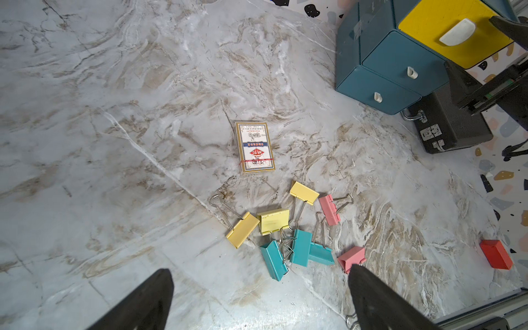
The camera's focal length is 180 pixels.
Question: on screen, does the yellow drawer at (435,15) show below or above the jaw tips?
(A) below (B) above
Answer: B

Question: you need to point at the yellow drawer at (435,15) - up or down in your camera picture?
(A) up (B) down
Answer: A

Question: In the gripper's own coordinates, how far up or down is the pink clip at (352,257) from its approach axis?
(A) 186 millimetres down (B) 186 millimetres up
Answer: A

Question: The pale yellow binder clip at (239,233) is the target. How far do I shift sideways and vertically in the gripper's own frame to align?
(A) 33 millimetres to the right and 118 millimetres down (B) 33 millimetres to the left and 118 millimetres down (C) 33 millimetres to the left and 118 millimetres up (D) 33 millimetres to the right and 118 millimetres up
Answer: B

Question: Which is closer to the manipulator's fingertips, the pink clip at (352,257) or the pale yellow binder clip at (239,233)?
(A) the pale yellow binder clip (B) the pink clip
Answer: A

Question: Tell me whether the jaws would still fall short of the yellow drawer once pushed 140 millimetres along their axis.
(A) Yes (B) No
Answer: A

